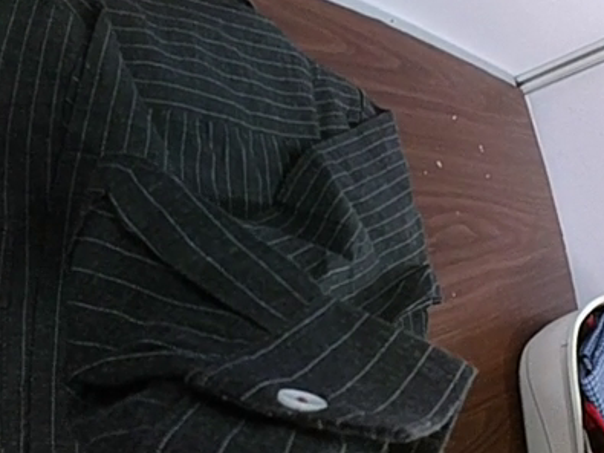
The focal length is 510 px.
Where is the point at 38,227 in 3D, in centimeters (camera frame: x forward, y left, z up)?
(23.7, 13.3, 0.0)

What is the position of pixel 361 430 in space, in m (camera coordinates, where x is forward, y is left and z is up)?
(0.104, -0.013, -0.044)

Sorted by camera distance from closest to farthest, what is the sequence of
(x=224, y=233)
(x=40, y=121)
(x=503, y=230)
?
(x=224, y=233), (x=40, y=121), (x=503, y=230)

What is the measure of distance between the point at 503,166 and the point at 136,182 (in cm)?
52.4

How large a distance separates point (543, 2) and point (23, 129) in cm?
62.3

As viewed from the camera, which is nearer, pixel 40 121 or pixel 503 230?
pixel 40 121

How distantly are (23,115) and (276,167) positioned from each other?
17.5cm

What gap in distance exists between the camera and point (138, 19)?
11.64 inches

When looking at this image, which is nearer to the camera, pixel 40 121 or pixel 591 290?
pixel 40 121

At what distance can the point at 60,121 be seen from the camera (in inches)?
9.89

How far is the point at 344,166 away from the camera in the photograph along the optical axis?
38.5 centimetres

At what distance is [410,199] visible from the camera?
1.440 ft

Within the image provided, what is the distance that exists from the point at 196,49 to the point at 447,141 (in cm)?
31.5

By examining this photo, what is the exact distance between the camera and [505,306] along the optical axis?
0.539 m

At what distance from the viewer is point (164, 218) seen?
22.1 cm

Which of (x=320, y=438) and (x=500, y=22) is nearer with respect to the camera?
(x=320, y=438)

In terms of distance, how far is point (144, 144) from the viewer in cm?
26.6

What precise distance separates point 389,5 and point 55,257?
473mm

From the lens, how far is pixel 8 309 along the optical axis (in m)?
0.218

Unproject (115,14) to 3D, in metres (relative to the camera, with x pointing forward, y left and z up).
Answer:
(0.285, 0.115, 0.130)

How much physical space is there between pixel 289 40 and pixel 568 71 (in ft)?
1.900

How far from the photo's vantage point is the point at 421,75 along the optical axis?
543mm

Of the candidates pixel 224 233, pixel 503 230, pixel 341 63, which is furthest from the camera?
pixel 503 230
